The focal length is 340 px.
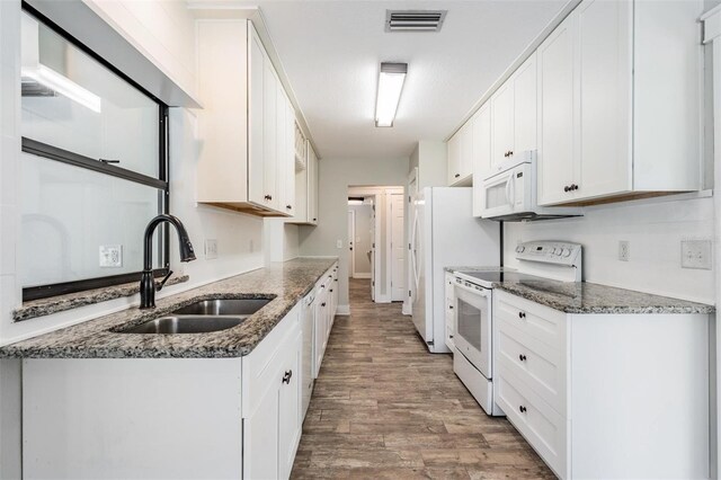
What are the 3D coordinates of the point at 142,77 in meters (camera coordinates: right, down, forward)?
(-1.01, -0.75, 1.55)

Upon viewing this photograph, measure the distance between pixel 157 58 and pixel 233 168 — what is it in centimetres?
62

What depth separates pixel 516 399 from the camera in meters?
1.97

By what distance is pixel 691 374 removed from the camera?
4.72 ft

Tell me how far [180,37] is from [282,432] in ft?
6.50

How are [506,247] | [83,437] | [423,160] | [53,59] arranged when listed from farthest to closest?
[423,160], [506,247], [53,59], [83,437]

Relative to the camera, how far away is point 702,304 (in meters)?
1.43

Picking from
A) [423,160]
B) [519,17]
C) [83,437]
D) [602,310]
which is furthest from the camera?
[423,160]

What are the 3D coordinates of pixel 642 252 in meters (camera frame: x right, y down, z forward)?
(1.47, 0.07, 1.75)

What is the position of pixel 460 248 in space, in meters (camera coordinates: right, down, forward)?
(1.04, 0.09, 3.50)

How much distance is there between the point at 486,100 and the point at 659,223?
1870 mm

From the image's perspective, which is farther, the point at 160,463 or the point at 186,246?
the point at 186,246

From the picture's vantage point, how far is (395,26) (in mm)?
2018

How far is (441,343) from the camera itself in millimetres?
3461

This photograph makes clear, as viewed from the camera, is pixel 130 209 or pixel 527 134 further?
pixel 527 134

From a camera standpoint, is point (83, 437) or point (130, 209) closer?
point (83, 437)

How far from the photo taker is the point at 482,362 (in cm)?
234

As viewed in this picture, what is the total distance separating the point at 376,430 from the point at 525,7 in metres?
2.60

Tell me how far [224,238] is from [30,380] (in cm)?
150

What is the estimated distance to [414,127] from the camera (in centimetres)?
383

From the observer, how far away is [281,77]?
268cm

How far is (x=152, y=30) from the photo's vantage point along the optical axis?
4.89ft

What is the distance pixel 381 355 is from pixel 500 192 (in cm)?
192
